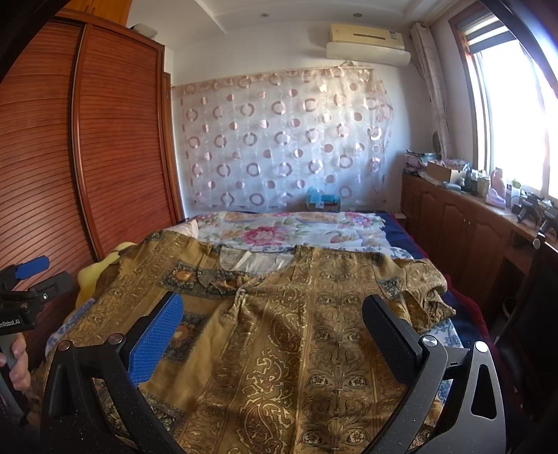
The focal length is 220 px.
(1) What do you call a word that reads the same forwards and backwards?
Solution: It is called a palindrome.
(2) Camera-wise, the spot at pixel [191, 100] or the spot at pixel [149, 89], which is closer?
Solution: The spot at pixel [149, 89].
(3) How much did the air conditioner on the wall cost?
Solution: I can't tell its price from a photo.
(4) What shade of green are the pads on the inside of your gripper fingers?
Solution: They're blue, not green.
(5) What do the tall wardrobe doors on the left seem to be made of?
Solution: They seem to be made of reddish-brown wood.
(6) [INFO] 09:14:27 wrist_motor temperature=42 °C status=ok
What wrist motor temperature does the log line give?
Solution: 42 °C
(7) Give the depth of the spot at pixel [189, 364] relative to the camera. Give it in inches.
Solution: 8.3 in.
(8) Given the spot at pixel [152, 175] and the spot at pixel [124, 328], return the one closer to the camera.
Solution: The spot at pixel [124, 328].
